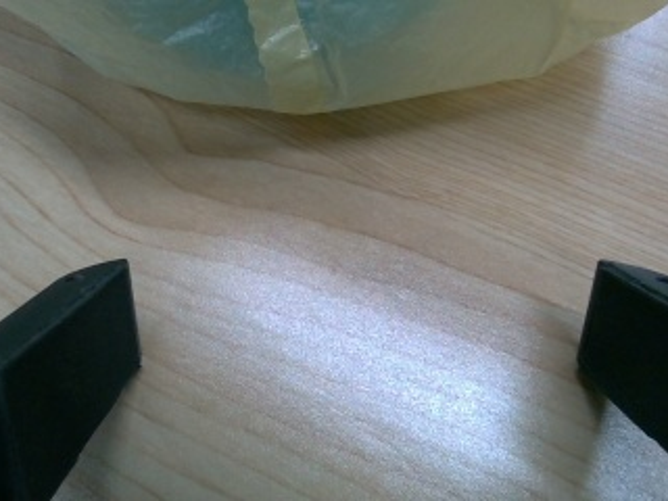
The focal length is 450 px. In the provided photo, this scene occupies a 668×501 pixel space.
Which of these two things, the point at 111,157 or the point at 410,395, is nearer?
the point at 410,395

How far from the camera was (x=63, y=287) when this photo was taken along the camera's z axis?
73 millimetres

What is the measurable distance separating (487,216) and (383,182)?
0.092ft

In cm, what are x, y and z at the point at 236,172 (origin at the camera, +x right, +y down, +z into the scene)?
(-2.6, -2.1, 12.1)

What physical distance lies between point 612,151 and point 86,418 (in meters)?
0.142

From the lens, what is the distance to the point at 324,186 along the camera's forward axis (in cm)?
12.0

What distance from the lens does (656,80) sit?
5.55 inches

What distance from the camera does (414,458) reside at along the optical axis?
9.3 centimetres

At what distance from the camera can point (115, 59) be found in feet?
0.371

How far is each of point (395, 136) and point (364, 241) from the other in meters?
0.035

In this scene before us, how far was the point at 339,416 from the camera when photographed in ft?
0.314

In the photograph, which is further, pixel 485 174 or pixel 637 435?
pixel 485 174

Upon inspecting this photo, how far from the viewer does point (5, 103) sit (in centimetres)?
12.9

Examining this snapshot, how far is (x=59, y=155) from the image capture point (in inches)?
4.79

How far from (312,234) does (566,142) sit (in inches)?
3.04

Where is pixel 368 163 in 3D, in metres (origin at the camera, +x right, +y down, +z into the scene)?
(0.009, -0.024, 0.124)

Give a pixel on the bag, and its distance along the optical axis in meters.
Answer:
[324, 49], 0.104 meters
